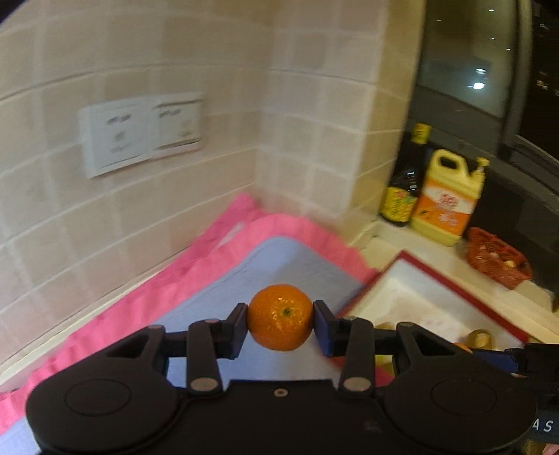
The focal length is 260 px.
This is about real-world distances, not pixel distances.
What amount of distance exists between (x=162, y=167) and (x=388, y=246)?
21.40 inches

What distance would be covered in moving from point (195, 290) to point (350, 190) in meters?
0.292

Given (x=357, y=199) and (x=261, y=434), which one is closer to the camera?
(x=261, y=434)

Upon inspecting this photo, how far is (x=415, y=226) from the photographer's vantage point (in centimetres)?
61.0

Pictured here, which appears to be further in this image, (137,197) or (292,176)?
(292,176)

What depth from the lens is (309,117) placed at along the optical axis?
0.401 metres

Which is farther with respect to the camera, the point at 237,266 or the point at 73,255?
the point at 237,266

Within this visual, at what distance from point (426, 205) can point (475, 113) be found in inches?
10.88

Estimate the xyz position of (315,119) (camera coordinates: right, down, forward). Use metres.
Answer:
(0.057, -0.174, 0.397)

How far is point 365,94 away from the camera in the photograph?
1.085 ft

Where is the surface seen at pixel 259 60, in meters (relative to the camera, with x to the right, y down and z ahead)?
(-0.033, -0.284, 0.380)

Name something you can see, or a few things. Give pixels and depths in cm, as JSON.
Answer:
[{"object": "blue mat", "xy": [279, 259], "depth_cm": 45.4}, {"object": "pink cloth", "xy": [174, 280], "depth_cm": 37.6}, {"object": "red basket", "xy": [497, 259], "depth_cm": 45.4}, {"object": "tiled wall", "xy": [139, 69], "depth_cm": 23.6}, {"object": "mandarin", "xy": [280, 317], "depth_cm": 12.8}]

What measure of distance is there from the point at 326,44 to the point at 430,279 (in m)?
0.418

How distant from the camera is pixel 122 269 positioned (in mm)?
330

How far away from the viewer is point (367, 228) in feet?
1.962

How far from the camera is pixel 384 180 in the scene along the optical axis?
56.7cm

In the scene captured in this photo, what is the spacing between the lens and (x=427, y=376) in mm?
55

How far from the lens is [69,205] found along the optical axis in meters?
0.232
